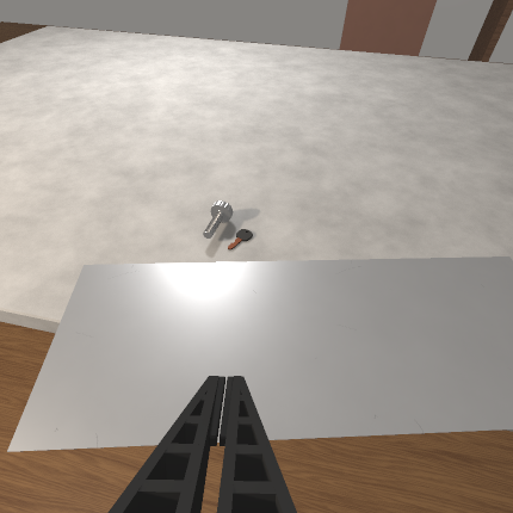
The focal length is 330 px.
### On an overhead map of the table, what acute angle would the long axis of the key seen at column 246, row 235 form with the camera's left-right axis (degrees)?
54 degrees.

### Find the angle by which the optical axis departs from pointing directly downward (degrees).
45 degrees.

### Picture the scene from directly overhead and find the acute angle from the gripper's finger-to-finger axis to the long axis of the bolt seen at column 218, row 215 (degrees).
73 degrees.

